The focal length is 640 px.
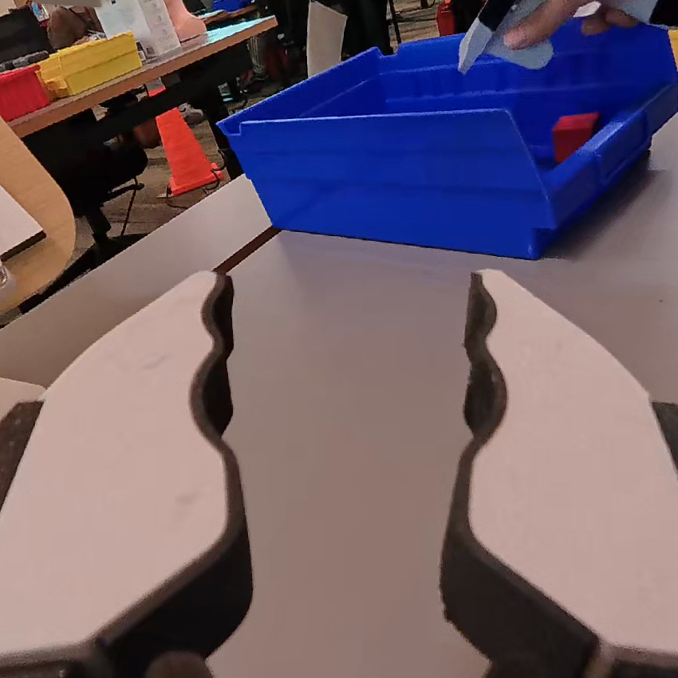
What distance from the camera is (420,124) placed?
390mm

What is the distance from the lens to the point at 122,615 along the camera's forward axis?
64 millimetres

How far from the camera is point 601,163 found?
1.318 ft

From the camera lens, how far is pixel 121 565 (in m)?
0.069

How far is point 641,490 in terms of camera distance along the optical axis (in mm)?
77

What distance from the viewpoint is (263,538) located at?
27.7cm

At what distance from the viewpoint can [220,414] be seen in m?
0.105
